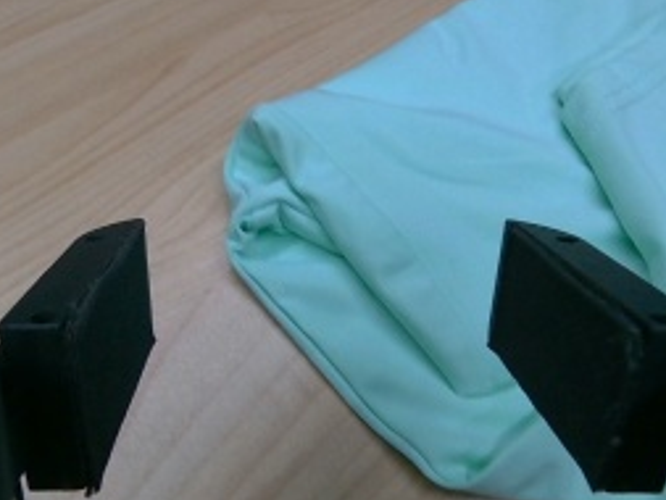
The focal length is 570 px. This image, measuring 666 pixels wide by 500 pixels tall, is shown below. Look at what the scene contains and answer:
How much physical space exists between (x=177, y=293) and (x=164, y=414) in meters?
0.04

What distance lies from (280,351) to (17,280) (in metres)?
0.08

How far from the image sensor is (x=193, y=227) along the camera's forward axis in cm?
18.0

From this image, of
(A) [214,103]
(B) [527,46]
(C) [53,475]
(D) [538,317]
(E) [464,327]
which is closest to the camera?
(C) [53,475]

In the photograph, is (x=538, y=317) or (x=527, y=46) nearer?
(x=538, y=317)

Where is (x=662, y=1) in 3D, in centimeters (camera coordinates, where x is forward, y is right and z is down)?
(25.4, 13.7, -10.4)

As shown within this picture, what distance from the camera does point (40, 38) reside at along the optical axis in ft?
0.76

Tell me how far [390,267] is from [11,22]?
0.655 feet

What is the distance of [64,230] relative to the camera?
17.7 centimetres

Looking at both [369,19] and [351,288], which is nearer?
[351,288]

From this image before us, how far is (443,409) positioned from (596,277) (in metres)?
0.07

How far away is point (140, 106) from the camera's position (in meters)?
0.21

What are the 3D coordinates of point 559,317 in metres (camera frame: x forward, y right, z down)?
(0.090, 0.034, 0.010)

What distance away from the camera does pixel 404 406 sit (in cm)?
14.9

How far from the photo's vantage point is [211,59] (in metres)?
0.23

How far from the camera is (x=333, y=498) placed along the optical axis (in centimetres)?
13.7

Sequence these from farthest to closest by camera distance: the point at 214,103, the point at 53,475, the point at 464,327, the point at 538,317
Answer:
the point at 214,103 > the point at 464,327 > the point at 538,317 > the point at 53,475

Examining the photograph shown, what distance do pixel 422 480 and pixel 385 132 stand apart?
0.377 ft

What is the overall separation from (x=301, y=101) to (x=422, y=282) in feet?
0.25

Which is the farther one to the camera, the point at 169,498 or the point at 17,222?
the point at 17,222

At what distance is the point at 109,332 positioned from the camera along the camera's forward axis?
81 millimetres

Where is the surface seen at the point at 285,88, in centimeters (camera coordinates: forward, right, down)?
(21.8, -1.9, -6.2)

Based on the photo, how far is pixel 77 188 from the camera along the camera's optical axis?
0.19 meters
